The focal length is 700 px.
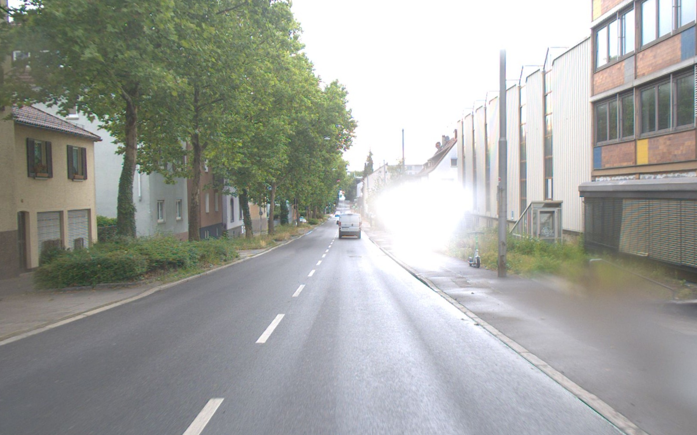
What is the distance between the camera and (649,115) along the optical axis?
27773 mm

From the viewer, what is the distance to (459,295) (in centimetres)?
1485

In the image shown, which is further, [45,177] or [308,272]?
[45,177]

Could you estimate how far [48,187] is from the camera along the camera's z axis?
27.9 metres

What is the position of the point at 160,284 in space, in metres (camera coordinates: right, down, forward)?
(-4.62, 1.57, 17.27)

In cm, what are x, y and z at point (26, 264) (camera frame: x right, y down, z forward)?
(-1195, 167, 2626)

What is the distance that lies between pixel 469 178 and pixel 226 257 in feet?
139

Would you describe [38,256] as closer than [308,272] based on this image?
No

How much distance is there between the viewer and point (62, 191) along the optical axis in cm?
2919

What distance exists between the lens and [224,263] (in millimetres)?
26030

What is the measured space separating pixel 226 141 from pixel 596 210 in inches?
658

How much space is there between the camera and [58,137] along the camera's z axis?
28.8m

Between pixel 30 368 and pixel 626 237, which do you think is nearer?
pixel 30 368

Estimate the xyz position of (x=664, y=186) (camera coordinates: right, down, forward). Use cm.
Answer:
(1109, -105, 2411)

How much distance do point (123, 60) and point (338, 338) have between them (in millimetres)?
7239

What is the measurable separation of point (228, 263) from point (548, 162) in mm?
22078

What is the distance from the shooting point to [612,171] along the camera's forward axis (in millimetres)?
30576

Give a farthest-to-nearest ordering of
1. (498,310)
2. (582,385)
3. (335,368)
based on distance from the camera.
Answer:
(498,310)
(335,368)
(582,385)

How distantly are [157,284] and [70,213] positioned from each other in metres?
14.8

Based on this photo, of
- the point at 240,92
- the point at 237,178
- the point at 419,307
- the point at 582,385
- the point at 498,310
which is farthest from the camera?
the point at 237,178

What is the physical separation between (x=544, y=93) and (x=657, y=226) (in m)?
17.8

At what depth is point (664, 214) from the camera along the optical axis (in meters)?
24.5

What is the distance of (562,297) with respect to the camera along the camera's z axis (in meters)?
14.0
